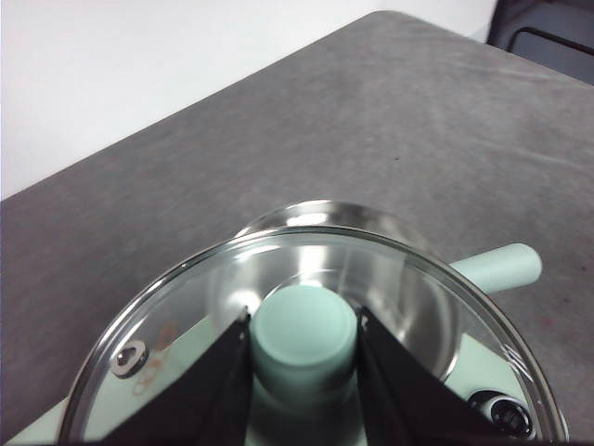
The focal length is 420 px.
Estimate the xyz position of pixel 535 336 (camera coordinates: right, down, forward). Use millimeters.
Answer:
(217, 107, 399)

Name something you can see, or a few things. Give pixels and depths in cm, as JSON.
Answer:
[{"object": "mint-green knob", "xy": [305, 337], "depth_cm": 10.9}]

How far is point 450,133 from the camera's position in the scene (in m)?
0.594

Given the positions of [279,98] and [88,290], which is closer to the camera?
[88,290]

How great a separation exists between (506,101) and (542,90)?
0.075m

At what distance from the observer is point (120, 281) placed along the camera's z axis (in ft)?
1.387

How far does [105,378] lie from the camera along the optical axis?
15.4cm

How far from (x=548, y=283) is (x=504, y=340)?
331 millimetres

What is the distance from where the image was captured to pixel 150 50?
0.531 meters

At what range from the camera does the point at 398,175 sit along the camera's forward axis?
53.5cm

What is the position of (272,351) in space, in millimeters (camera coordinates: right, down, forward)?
(-8, 32, 105)

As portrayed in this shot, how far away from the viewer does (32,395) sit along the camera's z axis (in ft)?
1.144

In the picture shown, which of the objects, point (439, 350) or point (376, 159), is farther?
point (376, 159)

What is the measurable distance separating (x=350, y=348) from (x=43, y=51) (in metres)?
0.490

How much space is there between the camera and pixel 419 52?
2.413ft

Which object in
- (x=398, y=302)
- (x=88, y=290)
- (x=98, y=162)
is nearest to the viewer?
(x=398, y=302)

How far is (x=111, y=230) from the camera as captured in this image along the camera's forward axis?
1.526 ft

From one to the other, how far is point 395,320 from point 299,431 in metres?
0.080
